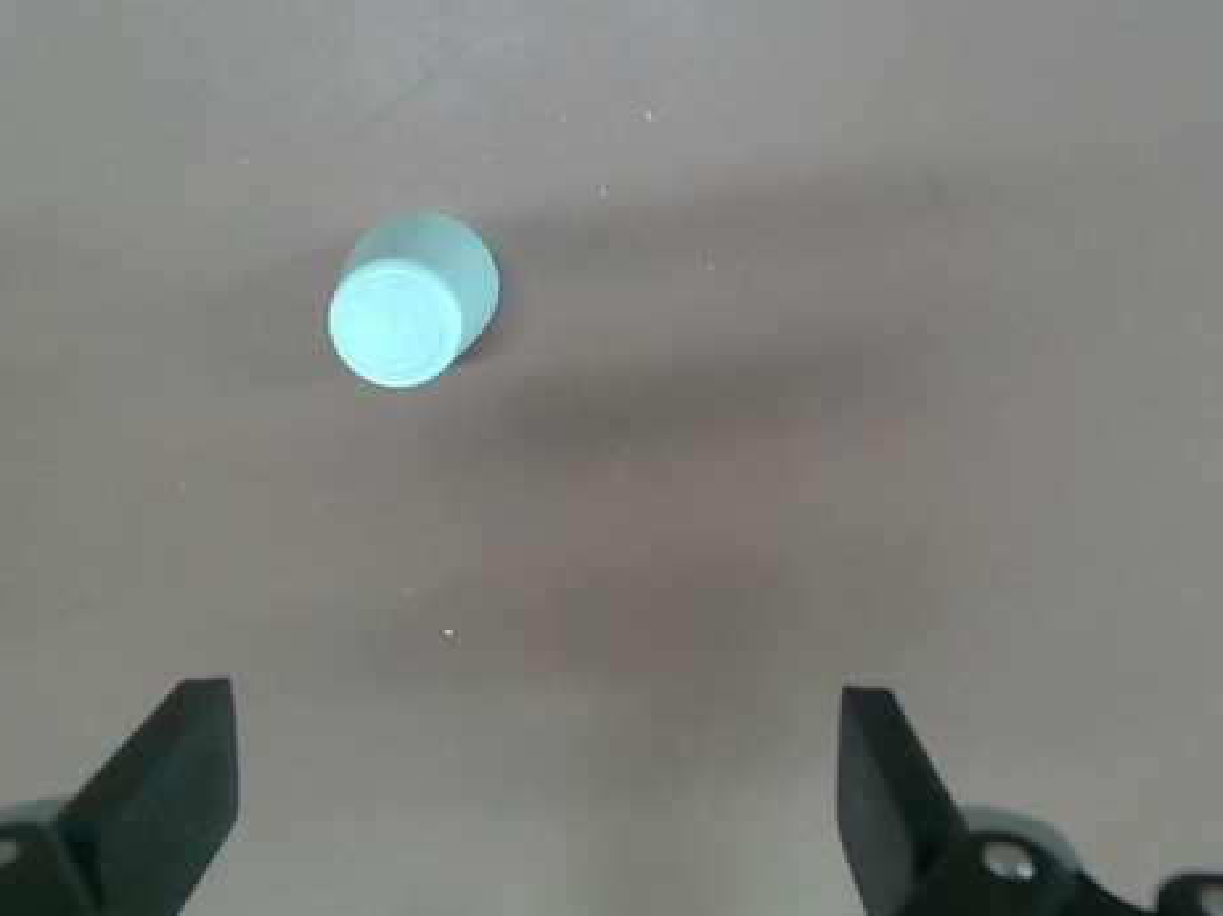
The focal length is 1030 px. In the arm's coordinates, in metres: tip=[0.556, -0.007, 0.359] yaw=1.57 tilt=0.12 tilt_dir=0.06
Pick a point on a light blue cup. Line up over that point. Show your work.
Light blue cup: at (416, 287)
Going straight down, the gripper lands at: (581, 290)
Gap right in the image ≈ -0.067 m
Gap up in the image ≈ 0.019 m
Image right, in the arm's axes = (cos(yaw), sin(yaw)) = (cos(1.57), sin(1.57)) = (0.001, 1.000)
Image up, in the arm's axes = (-sin(yaw), cos(yaw)) = (-1.000, 0.001)
Move = gap right · image right + gap up · image up = -0.067 · (0.001, 1.000) + 0.019 · (-1.000, 0.001) = (-0.019, -0.067) m
New position = tip + move = (0.556, -0.007) + (-0.019, -0.067) = (0.537, -0.074) m
Distance to move = √((-0.019)² + (-0.067)²) = 0.070 m
Already lined up (within 0.02 m)? 0.070 ≥ 0.02, so no
